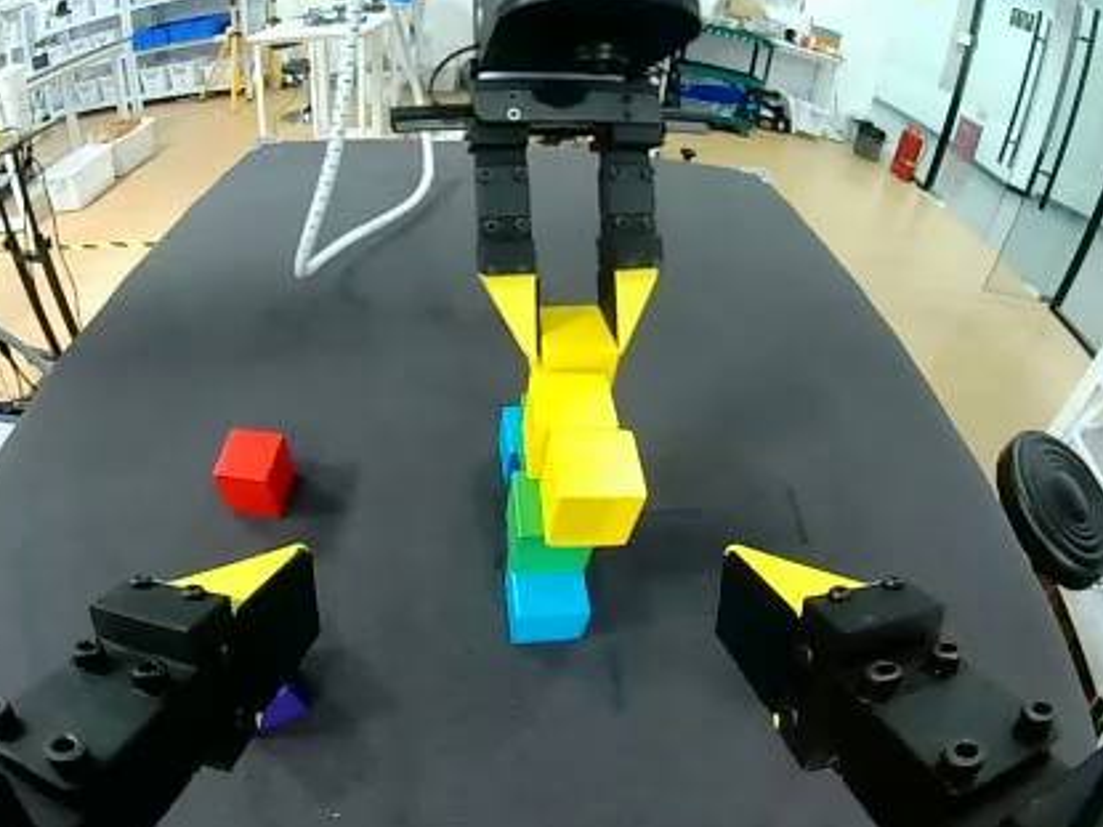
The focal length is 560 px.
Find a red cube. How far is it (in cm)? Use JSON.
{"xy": [251, 472], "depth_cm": 23.3}
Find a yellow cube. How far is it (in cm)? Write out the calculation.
Location: (594, 477)
Edge pixels: (592, 429), (592, 546)
Span in the image = 546 − 429 = 117 px
True span ≈ 4.1 cm
Depth = focal length × true span ÷ span in the image = 560 × 4.1 ÷ 117 = 19.6 cm
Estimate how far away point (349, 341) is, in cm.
35.5
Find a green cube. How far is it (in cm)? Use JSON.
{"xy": [530, 557], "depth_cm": 20.4}
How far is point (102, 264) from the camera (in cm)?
174.4
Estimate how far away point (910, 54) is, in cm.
346.8
